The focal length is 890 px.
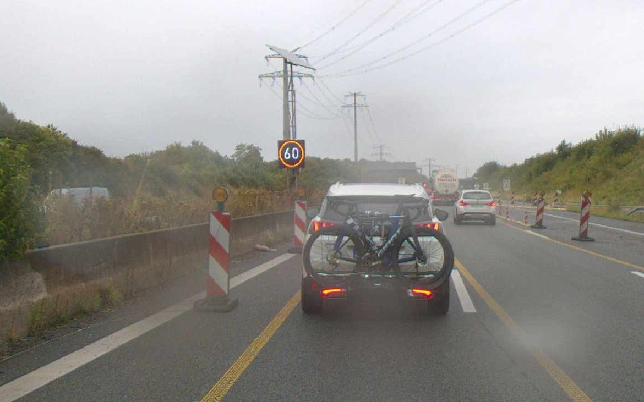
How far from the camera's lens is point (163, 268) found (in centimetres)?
1405

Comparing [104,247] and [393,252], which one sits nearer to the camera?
[393,252]

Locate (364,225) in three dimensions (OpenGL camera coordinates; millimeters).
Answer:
(459, -253, -9505)

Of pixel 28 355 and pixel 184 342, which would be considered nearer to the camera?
pixel 28 355

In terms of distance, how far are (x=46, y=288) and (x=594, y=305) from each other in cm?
690

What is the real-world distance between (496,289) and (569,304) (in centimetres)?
199

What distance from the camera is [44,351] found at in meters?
8.42

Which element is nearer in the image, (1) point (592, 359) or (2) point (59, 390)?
(2) point (59, 390)

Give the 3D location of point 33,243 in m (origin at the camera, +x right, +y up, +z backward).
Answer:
(-2.91, -0.41, -9.26)

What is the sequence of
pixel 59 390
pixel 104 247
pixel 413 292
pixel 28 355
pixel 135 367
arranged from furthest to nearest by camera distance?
1. pixel 104 247
2. pixel 413 292
3. pixel 28 355
4. pixel 135 367
5. pixel 59 390

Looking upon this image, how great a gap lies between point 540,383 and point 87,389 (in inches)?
138

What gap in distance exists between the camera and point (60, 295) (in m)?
9.97

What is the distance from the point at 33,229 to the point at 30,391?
8.67ft

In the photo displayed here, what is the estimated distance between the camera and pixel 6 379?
7.27 metres

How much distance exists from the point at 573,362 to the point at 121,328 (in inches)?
192

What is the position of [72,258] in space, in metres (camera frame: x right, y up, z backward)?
(-2.94, -0.64, -10.84)

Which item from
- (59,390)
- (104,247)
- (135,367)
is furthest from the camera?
(104,247)

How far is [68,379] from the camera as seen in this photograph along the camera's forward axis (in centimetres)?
724

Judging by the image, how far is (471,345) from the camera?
874cm

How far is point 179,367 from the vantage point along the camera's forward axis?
7636 mm

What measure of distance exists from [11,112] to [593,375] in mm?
78694

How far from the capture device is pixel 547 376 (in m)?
7.25

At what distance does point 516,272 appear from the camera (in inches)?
648
